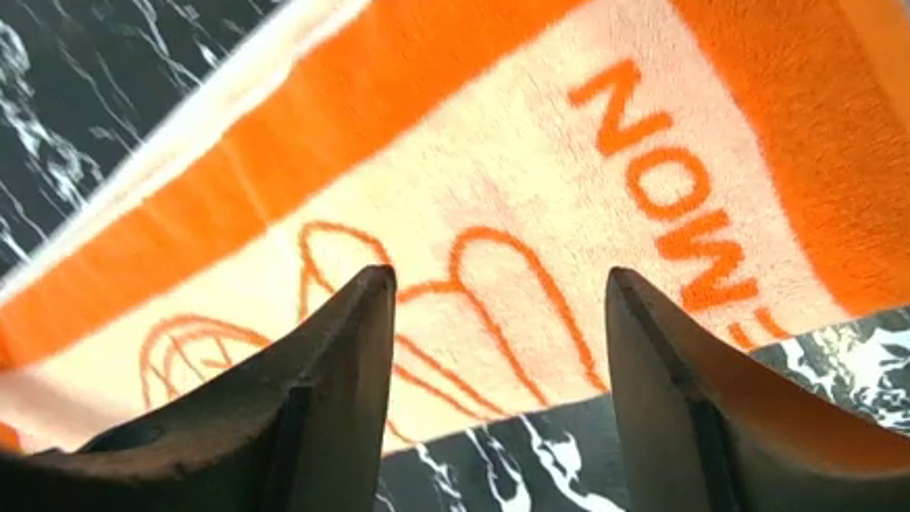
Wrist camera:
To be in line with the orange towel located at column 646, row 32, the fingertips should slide 4.2 centimeters right.
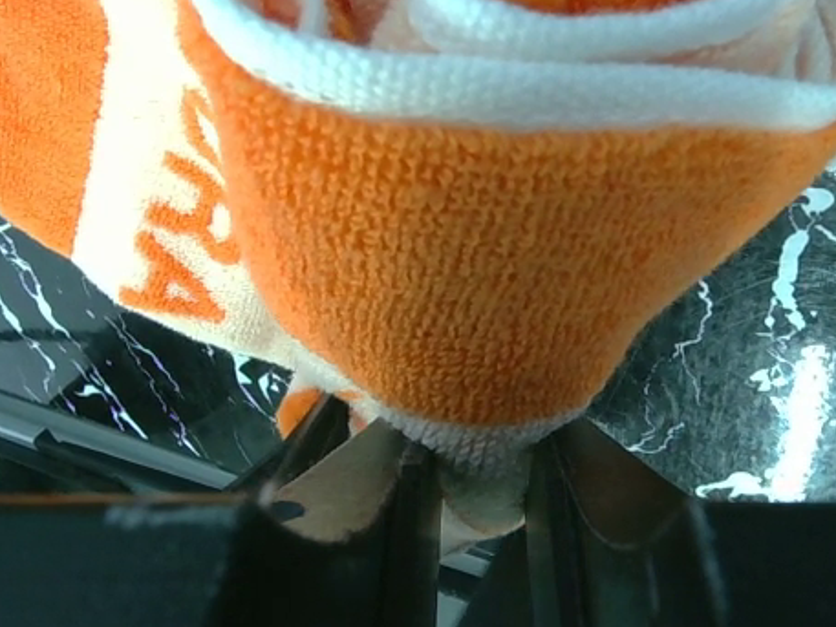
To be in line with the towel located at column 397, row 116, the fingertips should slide 0.7 centimeters left.
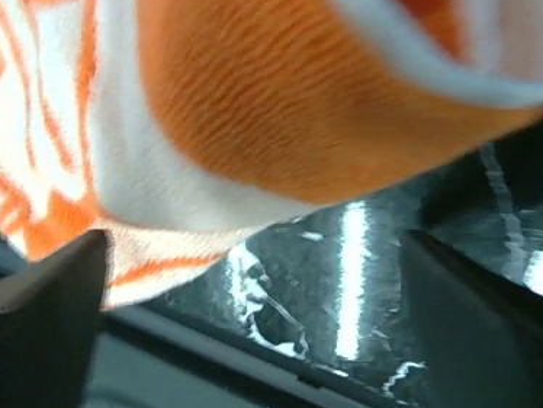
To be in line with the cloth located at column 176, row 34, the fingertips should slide 1.2 centimeters left.
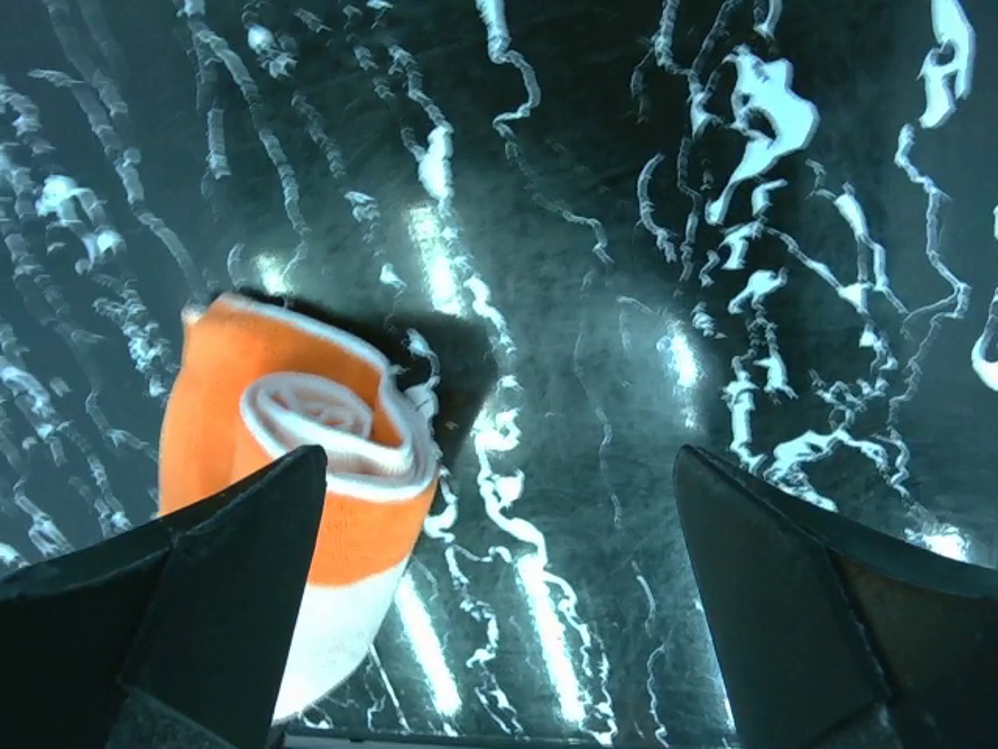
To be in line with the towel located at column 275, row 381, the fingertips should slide 9.5 centimeters left.
